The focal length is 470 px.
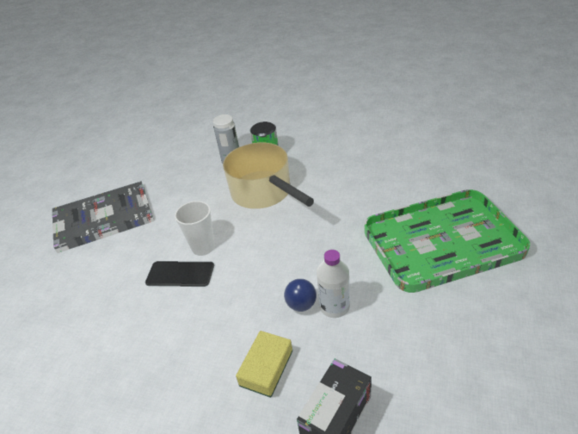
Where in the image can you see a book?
(100, 216)

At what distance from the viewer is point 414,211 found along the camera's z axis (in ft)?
3.74

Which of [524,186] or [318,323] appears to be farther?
[524,186]

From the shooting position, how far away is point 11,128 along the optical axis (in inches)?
66.20

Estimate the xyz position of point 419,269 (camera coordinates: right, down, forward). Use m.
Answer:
(0.282, 0.114, 1.002)

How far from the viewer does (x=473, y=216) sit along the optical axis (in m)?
1.11

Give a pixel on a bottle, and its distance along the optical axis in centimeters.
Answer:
(333, 285), 86.8 centimeters

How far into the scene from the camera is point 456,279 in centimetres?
97.3

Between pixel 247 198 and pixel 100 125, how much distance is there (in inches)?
29.87

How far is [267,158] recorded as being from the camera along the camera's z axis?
1.30 m

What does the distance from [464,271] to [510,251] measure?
0.451ft

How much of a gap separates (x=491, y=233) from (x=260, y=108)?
89.1 centimetres

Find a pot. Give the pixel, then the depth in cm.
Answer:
[257,167], 132.3 cm

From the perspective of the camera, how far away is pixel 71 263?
1130mm

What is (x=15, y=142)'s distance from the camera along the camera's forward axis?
63.12 inches

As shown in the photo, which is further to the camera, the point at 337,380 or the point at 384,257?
the point at 384,257

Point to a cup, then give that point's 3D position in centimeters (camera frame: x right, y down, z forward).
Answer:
(199,230), at (-20.0, 3.0, 104.1)

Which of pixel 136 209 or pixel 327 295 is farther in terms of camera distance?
pixel 136 209

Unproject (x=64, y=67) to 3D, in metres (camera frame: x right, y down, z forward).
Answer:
(-0.990, -0.657, 2.068)

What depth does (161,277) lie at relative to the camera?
105.3cm

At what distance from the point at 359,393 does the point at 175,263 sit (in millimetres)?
539
